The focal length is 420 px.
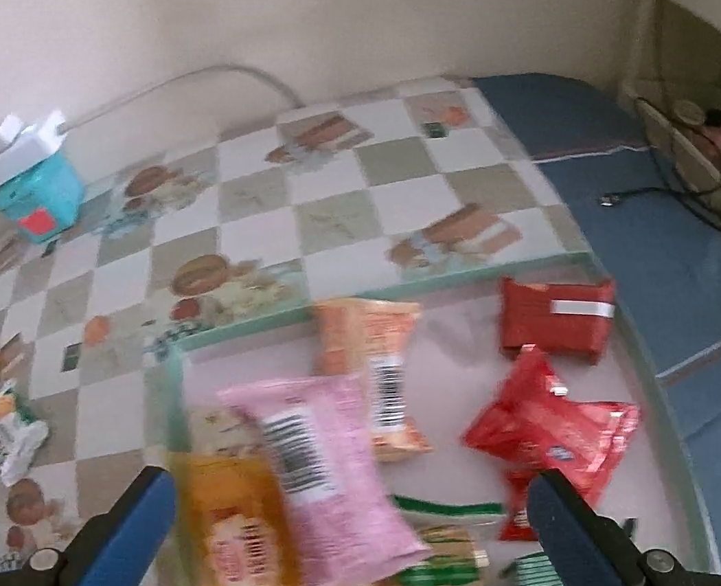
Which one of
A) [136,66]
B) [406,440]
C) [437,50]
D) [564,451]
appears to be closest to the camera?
[564,451]

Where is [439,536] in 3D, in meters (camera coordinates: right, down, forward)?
(0.039, 0.115, 0.176)

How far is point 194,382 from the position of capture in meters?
0.256

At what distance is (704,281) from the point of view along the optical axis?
0.880ft

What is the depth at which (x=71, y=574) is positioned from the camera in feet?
0.166

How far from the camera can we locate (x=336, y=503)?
0.151 meters

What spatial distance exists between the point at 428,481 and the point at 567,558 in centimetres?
14.8

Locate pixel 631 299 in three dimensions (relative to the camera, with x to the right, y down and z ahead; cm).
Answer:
(20.0, -0.1, 26.6)

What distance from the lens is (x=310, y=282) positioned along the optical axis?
298 mm

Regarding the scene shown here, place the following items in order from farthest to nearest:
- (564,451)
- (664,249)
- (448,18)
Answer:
(448,18) → (664,249) → (564,451)

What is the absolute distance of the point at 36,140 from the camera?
0.292 metres

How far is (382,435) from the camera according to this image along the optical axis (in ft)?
0.648

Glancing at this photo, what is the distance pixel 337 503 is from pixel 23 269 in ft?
1.436

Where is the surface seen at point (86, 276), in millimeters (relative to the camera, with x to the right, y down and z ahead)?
(-255, -23, 334)

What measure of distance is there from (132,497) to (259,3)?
16.55 inches

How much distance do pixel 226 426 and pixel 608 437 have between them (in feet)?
0.687

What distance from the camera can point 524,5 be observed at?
0.379 meters

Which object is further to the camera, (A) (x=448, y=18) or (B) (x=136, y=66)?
(A) (x=448, y=18)

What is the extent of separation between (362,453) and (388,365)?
56mm

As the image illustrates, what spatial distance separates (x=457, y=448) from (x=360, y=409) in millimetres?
76

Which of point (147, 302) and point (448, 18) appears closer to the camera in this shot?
point (147, 302)

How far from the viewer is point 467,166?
1.156 feet

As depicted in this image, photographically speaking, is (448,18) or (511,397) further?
(448,18)
